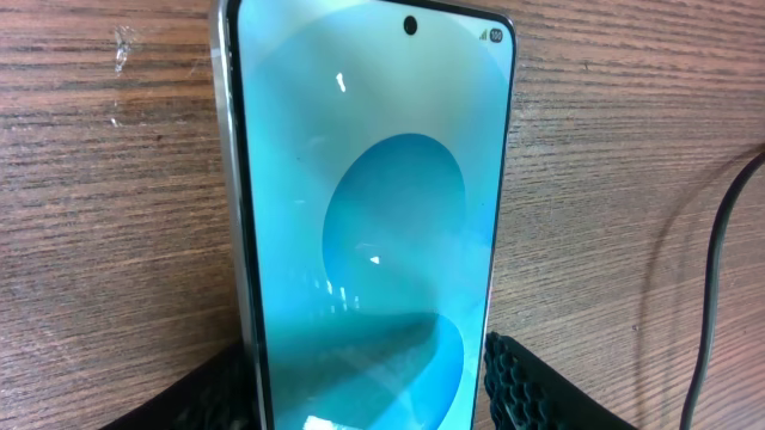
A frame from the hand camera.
Input: Before grasping the phone at (x=365, y=83), what lateral and vertical alignment move is needed?
A) 0.2cm left and 6.3cm up
B) 0.2cm left and 6.3cm down
Output: A
Input: How far should the end effector advance along its axis to be level with the phone at (x=365, y=83)?
Output: 0.5cm
